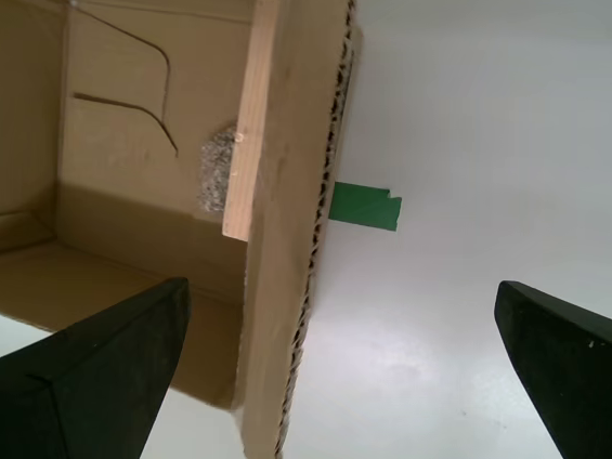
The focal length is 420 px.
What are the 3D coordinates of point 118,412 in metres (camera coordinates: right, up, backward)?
(-0.033, -0.033, -0.075)

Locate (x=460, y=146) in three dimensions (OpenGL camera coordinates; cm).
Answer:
(9.5, 5.1, -25.5)

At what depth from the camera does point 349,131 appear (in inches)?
10.87

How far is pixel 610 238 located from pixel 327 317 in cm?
18.3

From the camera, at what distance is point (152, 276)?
336 mm

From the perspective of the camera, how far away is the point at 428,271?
0.276m

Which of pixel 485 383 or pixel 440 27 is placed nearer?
pixel 440 27

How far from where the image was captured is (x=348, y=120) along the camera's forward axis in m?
0.275

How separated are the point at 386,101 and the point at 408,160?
1.60 inches

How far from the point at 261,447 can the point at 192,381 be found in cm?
9.7

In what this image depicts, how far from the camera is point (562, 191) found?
241mm

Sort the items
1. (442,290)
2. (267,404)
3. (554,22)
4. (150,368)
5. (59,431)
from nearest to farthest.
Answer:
1. (59,431)
2. (150,368)
3. (267,404)
4. (554,22)
5. (442,290)

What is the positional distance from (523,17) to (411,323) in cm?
19.8

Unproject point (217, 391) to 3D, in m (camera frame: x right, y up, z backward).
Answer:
(-0.045, -0.084, -0.217)

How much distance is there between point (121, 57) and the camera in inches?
12.23

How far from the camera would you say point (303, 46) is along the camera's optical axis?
0.395 ft

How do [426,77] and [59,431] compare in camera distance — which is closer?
[59,431]

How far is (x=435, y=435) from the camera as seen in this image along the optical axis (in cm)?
29.5

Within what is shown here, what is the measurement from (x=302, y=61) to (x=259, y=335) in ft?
0.316

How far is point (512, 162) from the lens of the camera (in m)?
0.247

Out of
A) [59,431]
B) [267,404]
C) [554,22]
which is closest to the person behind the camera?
[59,431]

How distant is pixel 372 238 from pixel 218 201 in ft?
0.343

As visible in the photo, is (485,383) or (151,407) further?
(485,383)
